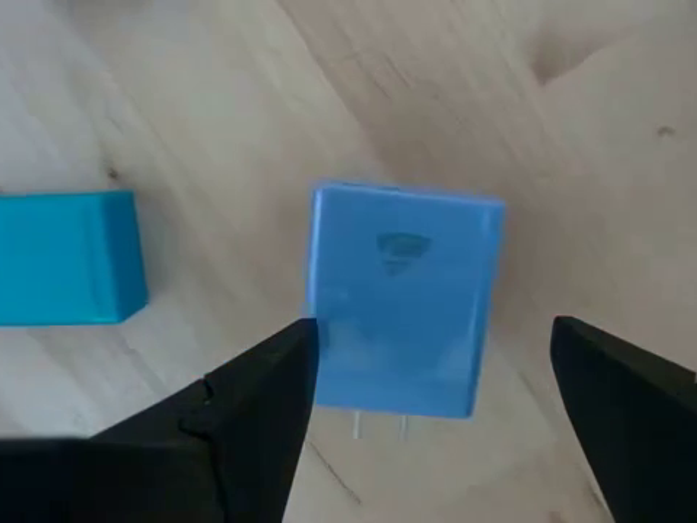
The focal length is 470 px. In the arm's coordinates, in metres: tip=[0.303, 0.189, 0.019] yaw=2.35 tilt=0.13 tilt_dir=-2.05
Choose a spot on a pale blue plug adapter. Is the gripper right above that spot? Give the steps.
Pale blue plug adapter: at (402, 295)
Spot straight below the gripper: (441, 338)
Gap right in the picture ≈ -0.009 m
Gap up in the picture ≈ 0.011 m
Picture right, in the arm's axes = (cos(yaw), sin(yaw)) = (cos(2.35), sin(2.35)) = (-0.703, 0.711)
Picture up, in the arm's axes = (-sin(yaw), cos(yaw)) = (-0.711, -0.703)
Move = gap right × picture right + gap up × picture up = -0.009 × (-0.703, 0.711) + 0.011 × (-0.711, -0.703) = (-0.001, -0.014) m
Target = tip + move = (0.303, 0.189) + (-0.001, -0.014) = (0.302, 0.175) m
Distance to move = √((-0.001)² + (-0.014)²) = 0.014 m
Lined up (within 0.02 m)? 0.014 < 0.02, so yes
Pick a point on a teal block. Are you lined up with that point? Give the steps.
Teal block: at (34, 257)
Spot straight below the gripper: (441, 338)
Gap right in the picture ≈ -0.103 m
Gap up in the picture ≈ 0.016 m
Picture right, in the arm's axes = (cos(yaw), sin(yaw)) = (cos(2.35), sin(2.35)) = (-0.703, 0.711)
Picture up, in the arm's axes = (-sin(yaw), cos(yaw)) = (-0.711, -0.703)
Move = gap right × picture right + gap up × picture up = -0.103 × (-0.703, 0.711) + 0.016 × (-0.711, -0.703) = (0.061, -0.084) m
Target = tip + move = (0.303, 0.189) + (0.061, -0.084) = (0.364, 0.105) m
Distance to move = √(0.061² + (-0.084)²) = 0.104 m
Lined up (within 0.02 m)? 0.104 ≥ 0.02, so no
